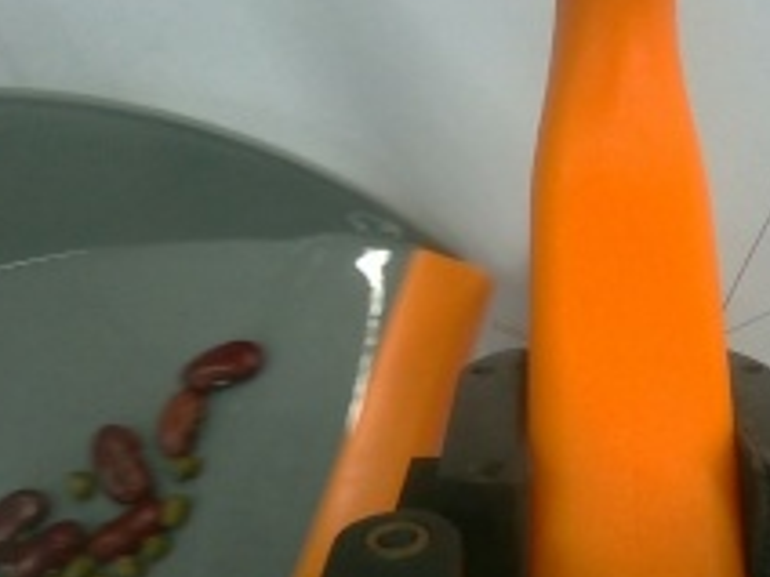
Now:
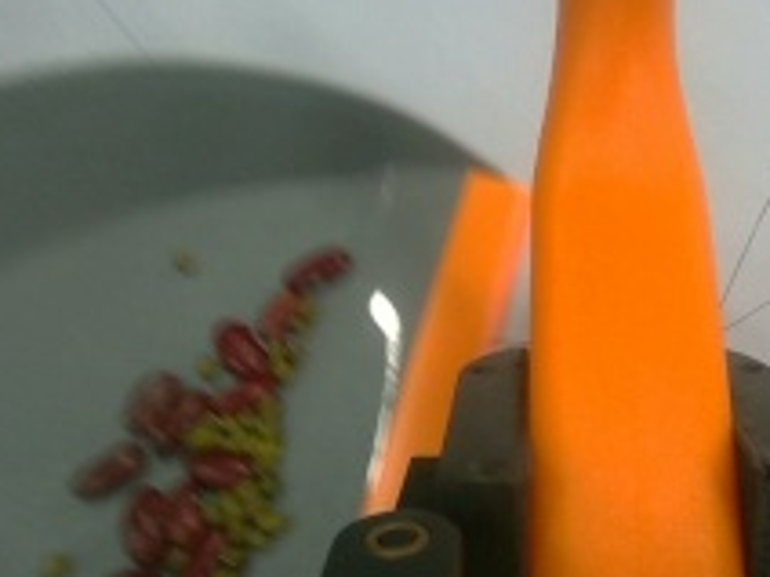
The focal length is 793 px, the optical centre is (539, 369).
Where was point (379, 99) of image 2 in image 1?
[307, 148]
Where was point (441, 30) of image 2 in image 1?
[387, 62]
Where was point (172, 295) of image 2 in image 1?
[43, 385]
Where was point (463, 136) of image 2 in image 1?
[403, 205]
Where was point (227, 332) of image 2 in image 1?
[106, 440]
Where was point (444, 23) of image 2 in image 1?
[392, 52]
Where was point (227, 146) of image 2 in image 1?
[116, 200]
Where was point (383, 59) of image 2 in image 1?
[315, 93]
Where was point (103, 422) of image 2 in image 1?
out of view
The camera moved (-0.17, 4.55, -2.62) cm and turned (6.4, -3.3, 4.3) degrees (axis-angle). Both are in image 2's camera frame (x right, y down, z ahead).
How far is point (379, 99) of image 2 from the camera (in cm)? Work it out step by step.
Same point in image 1: (307, 148)
Lens distortion: small
With the camera's turn undone = (307, 148) rotated by (-6.4, 3.3, -4.3) degrees = (349, 259)
Disparity in y = 259 − 99 = 160 px
Pixels from centre = 259 − 369 = -110 px
Depth = (focal length × move down − pixels from centre × move ahead) / disparity = (793 × 4.55 − (-110) × (-2.62)) / 160 = (3608.15 − 288.2) / 160 = 3319.95 / 160 = 20.7 cm
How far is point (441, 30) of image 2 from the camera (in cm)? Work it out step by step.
Same point in image 1: (387, 62)
Lens distortion: small
With the camera's turn undone = (387, 62) rotated by (-6.4, 3.3, -4.3) degrees = (420, 172)
Disparity in y = 172 − 30 = 142 px
Pixels from centre = 172 − 369 = -197 px
Depth = (focal length × move down − pixels from centre × move ahead) / disparity = (793 × 4.55 − (-197) × (-2.62)) / 142 = (3608.15 − 516.14) / 142 = 3092.01 / 142 = 21.8 cm
